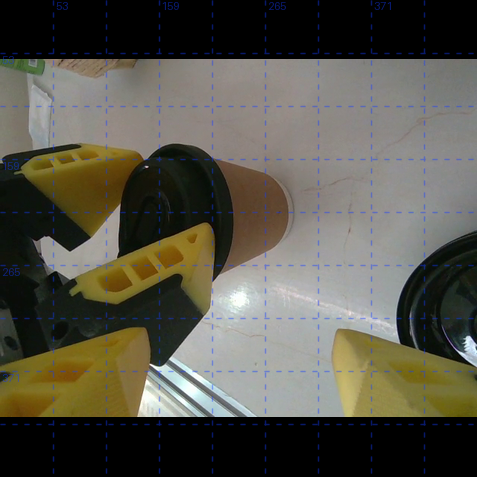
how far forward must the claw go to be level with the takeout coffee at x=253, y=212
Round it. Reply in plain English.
The approach depth from the fingertips to the takeout coffee at x=253, y=212 is about 10 cm.
